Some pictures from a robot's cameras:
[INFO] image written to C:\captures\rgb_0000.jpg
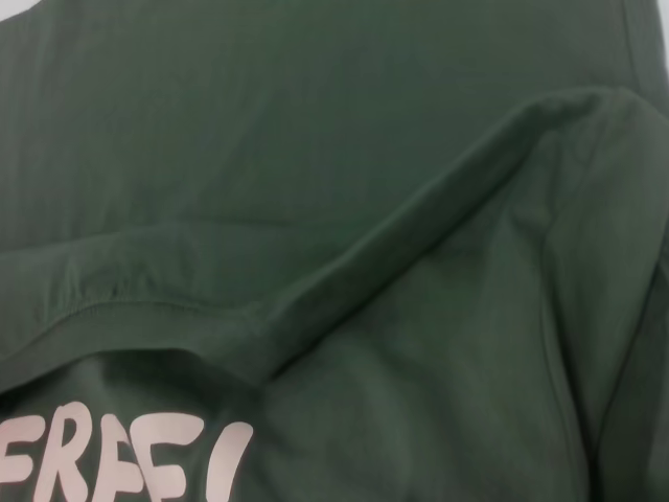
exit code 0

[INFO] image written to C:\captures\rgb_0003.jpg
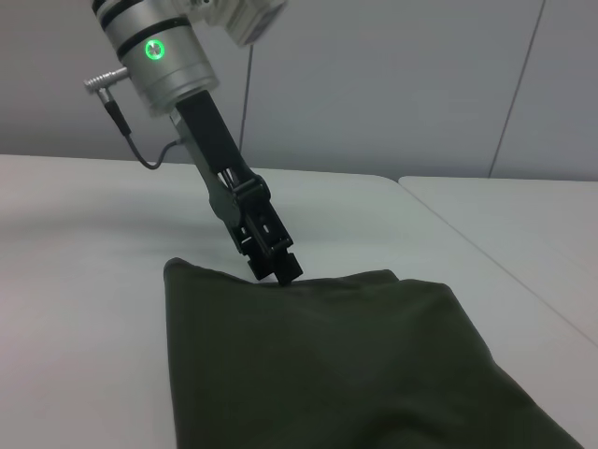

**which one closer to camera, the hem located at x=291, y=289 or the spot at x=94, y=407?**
spot at x=94, y=407

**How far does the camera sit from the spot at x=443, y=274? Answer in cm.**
56.1

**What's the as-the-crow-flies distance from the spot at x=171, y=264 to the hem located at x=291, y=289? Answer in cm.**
10.3

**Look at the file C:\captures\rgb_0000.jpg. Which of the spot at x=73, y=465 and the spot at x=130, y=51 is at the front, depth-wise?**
spot at x=73, y=465

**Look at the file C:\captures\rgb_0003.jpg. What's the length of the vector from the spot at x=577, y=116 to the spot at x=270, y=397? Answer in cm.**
76.9

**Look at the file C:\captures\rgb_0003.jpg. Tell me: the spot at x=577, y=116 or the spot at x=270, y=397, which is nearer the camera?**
spot at x=270, y=397

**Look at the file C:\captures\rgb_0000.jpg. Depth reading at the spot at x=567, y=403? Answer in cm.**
21.4

